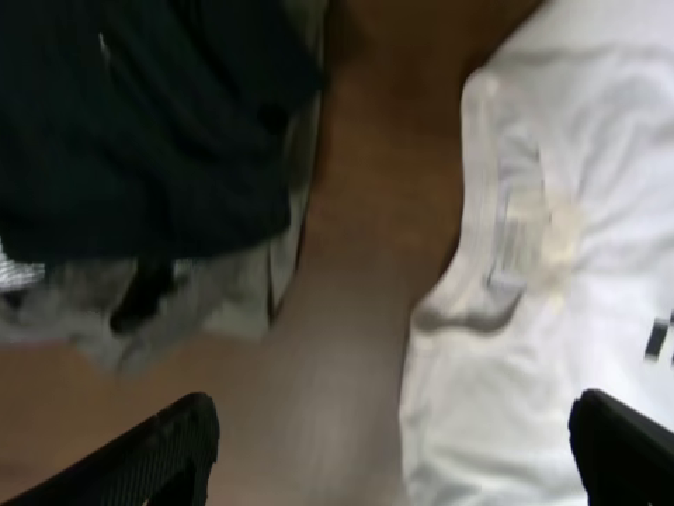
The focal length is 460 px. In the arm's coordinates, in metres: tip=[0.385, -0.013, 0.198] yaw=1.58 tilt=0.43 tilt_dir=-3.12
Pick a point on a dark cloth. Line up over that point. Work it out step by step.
Dark cloth: at (121, 100)
Spot straight below the gripper: (395, 295)
Gap right in the image ~ -0.119 m
Gap up in the image ~ 0.096 m
Image right, in the arm's axes = (cos(yaw), sin(yaw)) = (cos(1.58), sin(1.58)) = (-0.009, 1.000)
Image up, in the arm's axes = (-sin(yaw), cos(yaw)) = (-1.000, -0.009)
Move = gap right * image right + gap up * image up = -0.119 * (-0.009, 1.000) + 0.096 * (-1.000, -0.009) = (-0.095, -0.120) m
New position = tip + move = (0.385, -0.013) + (-0.095, -0.120) = (0.290, -0.133) m
Distance to move = sqrt((-0.095)**2 + (-0.120)**2) = 0.153 m
Lined up before the move (within 0.02 m)? 0.153 >= 0.02, so no
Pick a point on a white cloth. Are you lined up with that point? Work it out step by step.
White cloth: at (652, 106)
Spot straight below the gripper: (395, 295)
Gap right in the image ~ 0.164 m
Gap up in the image ~ 0.123 m
Image right, in the arm's axes = (cos(yaw), sin(yaw)) = (cos(1.58), sin(1.58)) = (-0.009, 1.000)
Image up, in the arm's axes = (-sin(yaw), cos(yaw)) = (-1.000, -0.009)
Move = gap right * image right + gap up * image up = 0.164 * (-0.009, 1.000) + 0.123 * (-1.000, -0.009) = (-0.124, 0.163) m
New position = tip + move = (0.385, -0.013) + (-0.124, 0.163) = (0.261, 0.150) m
Distance to move = sqrt((-0.124)**2 + 0.163**2) = 0.205 m
Lined up (within 0.02 m)? 0.205 >= 0.02, so no
